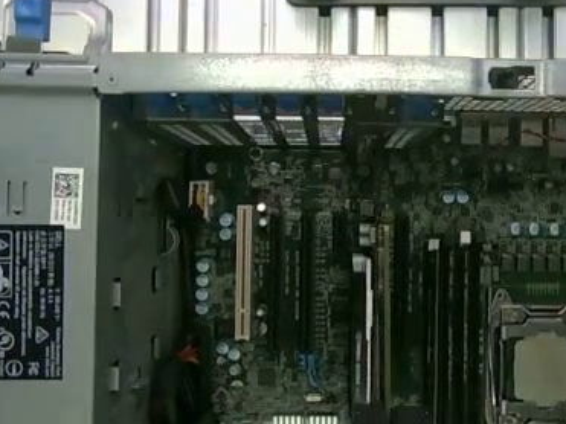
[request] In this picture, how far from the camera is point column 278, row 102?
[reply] 286mm
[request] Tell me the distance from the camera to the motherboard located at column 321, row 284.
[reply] 398mm
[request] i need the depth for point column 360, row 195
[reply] 398mm
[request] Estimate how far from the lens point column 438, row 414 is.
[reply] 389mm
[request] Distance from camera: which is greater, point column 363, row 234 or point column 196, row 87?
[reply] point column 363, row 234
